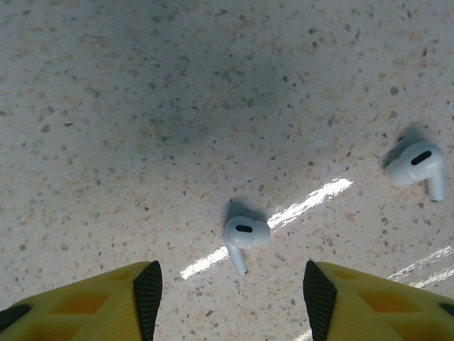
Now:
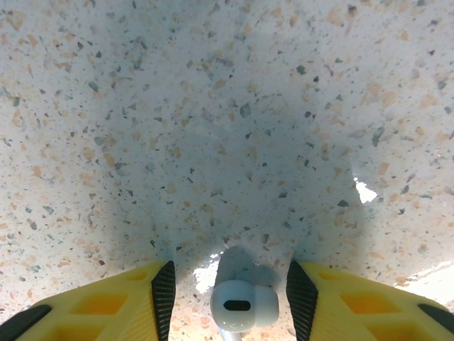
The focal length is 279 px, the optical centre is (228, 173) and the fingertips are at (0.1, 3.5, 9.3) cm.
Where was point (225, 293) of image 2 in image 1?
[236, 222]
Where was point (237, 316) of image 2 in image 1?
[244, 236]
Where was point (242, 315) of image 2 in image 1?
[247, 235]
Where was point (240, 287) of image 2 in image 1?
[245, 219]
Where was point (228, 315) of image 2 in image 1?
[238, 235]
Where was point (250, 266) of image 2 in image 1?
[251, 207]
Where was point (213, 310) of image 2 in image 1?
[228, 233]
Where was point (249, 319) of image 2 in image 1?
[251, 239]
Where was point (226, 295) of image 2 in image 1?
[237, 223]
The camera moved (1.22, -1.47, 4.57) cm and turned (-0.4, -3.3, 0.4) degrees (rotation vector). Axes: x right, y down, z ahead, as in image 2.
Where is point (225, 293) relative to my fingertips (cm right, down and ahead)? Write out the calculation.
Same point in image 1: (236, 222)
Lens distortion: small
Without the rotation = (236, 222) rotated by (0.4, 3.3, -0.4) degrees = (252, 220)
Disparity in y = 220 - 293 = -73 px
Pixels from centre = 220 - 173 = 47 px
Depth = (focal length · move down - pixels from centre · move ahead) / disparity = (279 · (-1.47) - 47 · 4.57) / (-73) = (-410.13 - 214.79) / (-73) = -624.92 / (-73) = 8.6 cm
Right of the camera = (x - centre x) · depth / focal length = (225 - 228) · 8.6 / 279 = -0.1 cm
Down from the camera = (y - centre y) · depth / focal length = (293 - 173) · 8.6 / 279 = 3.7 cm
Offset = (right, down, depth) - fingertips = (-0.1, 3.7, 8.6) - (0.1, 3.5, 9.3) = (-0.2, 0.2, -0.7) cm
Between the fingers? yes
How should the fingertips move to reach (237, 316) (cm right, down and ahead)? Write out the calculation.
Same point in image 1: (244, 236)
Lens distortion: small
Without the rotation = (244, 236) rotated by (0.4, 3.3, -0.4) degrees = (261, 234)
Disparity in y = 234 - 316 = -82 px
Pixels from centre = 234 - 173 = 61 px
Depth = (focal length · move down - pixels from centre · move ahead) / disparity = (279 · (-1.47) - 61 · 4.57) / (-82) = (-410.13 - 278.77) / (-82) = -688.9 / (-82) = 8.4 cm
Right of the camera = (x - centre x) · depth / focal length = (237 - 228) · 8.4 / 279 = 0.3 cm
Down from the camera = (y - centre y) · depth / focal length = (316 - 173) · 8.4 / 279 = 4.3 cm
Offset = (right, down, depth) - fingertips = (0.3, 4.3, 8.4) - (0.1, 3.5, 9.3) = (0.2, 0.8, -0.9) cm
Between the fingers? yes
